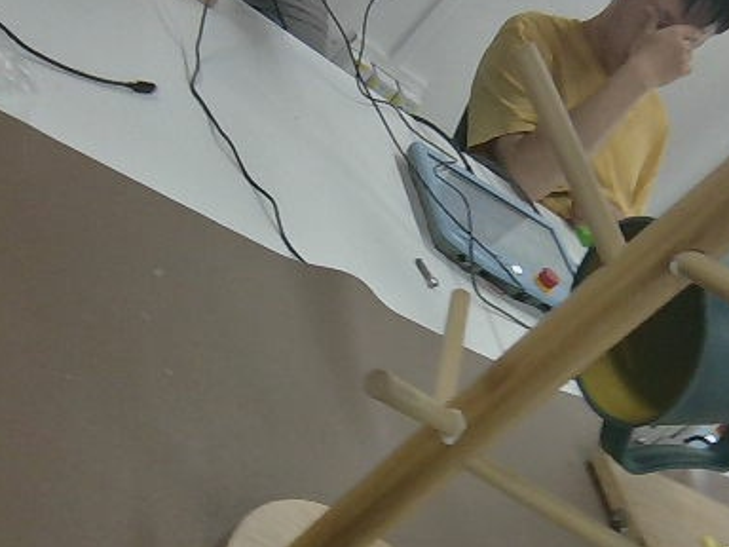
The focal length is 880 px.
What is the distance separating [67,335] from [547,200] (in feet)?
4.122

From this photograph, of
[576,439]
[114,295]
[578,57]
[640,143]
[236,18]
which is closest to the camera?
[114,295]

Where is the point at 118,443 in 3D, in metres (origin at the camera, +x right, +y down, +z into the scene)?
(-0.116, 0.080, 0.414)

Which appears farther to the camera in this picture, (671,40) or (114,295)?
(671,40)

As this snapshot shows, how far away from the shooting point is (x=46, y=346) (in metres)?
0.427

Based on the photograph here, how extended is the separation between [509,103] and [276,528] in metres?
1.232

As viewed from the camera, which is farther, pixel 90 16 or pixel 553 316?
pixel 90 16

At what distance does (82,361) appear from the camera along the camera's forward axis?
0.435 m

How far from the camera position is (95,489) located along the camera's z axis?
1.268 feet

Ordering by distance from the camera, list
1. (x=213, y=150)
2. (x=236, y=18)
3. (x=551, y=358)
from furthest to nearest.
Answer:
(x=236, y=18), (x=213, y=150), (x=551, y=358)

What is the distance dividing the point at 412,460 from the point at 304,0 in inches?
44.94

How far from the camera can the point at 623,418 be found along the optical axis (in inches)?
13.12

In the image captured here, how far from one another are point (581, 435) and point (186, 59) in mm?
604

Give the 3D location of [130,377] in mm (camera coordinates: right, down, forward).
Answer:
(-119, 53, 450)

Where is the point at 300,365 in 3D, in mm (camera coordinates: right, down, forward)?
(-40, 58, 554)

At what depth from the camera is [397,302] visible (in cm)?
93.5

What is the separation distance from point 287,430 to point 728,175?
295 millimetres

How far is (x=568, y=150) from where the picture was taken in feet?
1.064

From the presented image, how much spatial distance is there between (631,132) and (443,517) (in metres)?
1.321

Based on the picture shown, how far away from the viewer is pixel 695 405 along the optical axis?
0.321 meters

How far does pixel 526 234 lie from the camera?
50.45 inches

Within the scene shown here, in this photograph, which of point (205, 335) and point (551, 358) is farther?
point (205, 335)

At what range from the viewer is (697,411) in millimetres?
325
